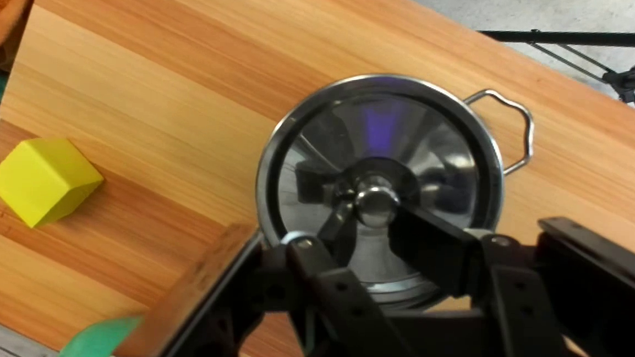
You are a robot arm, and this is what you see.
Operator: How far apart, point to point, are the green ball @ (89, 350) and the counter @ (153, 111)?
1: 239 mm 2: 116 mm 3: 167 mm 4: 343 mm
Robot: 2
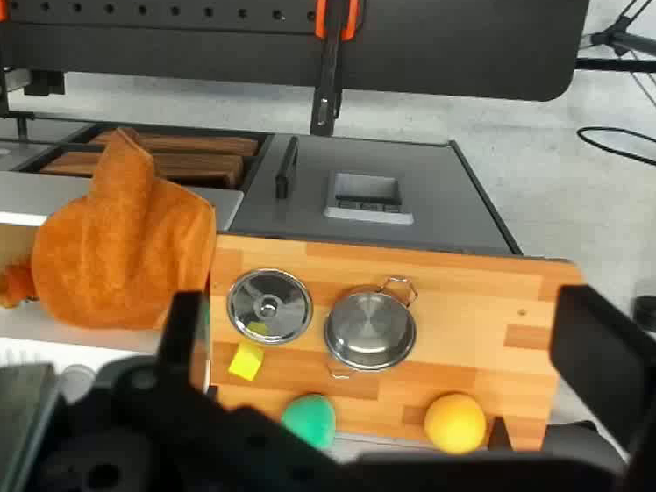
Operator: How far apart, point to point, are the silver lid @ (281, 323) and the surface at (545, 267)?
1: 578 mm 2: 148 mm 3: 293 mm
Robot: 3
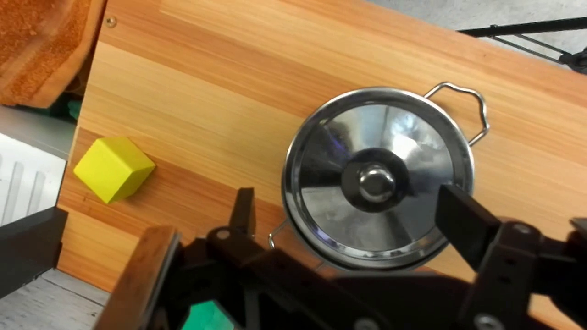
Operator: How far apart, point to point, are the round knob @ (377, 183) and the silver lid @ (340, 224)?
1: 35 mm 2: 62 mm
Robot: 1
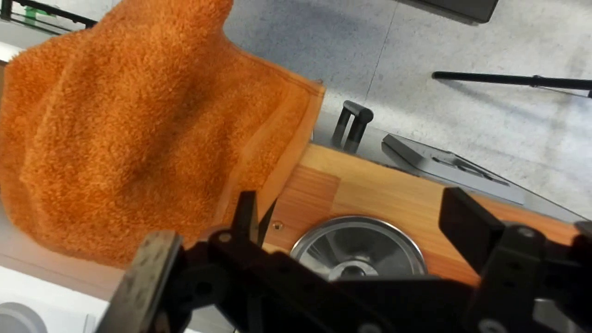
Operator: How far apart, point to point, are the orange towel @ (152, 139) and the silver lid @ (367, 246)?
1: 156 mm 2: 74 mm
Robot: 1
